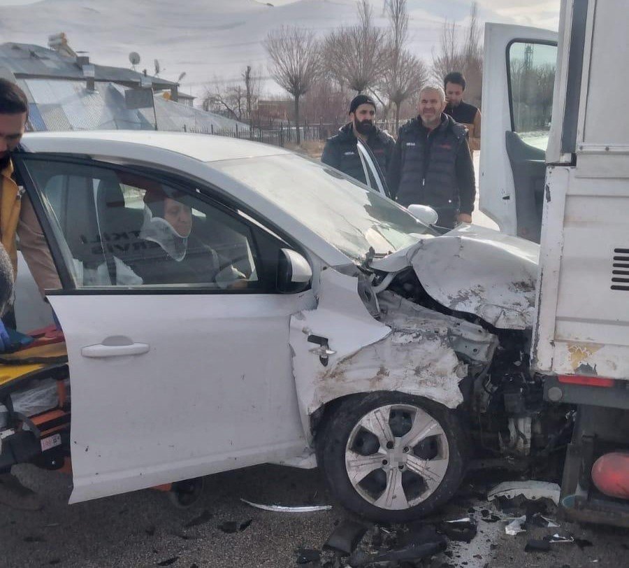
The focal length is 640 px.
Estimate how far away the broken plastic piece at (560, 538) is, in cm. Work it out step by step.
Endpoints: (547, 538), (574, 538)
Actual span: about 11.3 cm
Span in pixels = 574 - 547 = 27 px
Distance from the camera = focal length * actual span / span in pixels = 640 * 11.3 / 27 = 267.9 cm
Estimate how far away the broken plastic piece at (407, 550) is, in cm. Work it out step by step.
Endpoints: (373, 562), (446, 540)
Actual span: about 31.2 cm
Span in pixels = sqrt((446 - 373)^2 + (562 - 540)^2) = 76 px
Distance from the camera = focal length * actual span / span in pixels = 640 * 31.2 / 76 = 262.7 cm
